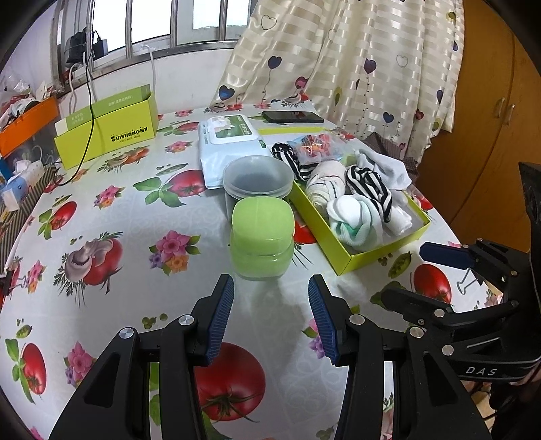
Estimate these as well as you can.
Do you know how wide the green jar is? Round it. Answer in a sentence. The width across the green jar works out to 4 centimeters.
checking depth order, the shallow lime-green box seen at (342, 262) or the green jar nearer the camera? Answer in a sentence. Of the shallow lime-green box seen at (342, 262) and the green jar, the lower depth value goes to the green jar.
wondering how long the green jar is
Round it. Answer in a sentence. The longest side of the green jar is approximately 6 centimeters.
